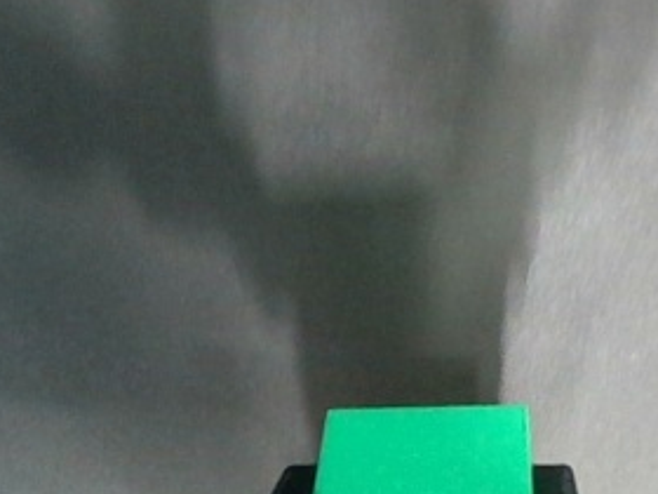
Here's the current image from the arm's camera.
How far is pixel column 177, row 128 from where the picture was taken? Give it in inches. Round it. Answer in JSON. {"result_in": 6}
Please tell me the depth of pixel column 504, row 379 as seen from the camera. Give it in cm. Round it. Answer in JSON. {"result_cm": 18}
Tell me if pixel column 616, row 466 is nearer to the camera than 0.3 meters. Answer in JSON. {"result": true}
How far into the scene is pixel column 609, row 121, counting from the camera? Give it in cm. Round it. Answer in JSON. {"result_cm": 15}
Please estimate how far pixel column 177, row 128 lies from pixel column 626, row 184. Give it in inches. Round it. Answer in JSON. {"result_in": 3}
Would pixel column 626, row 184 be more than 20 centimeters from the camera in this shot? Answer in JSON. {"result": false}
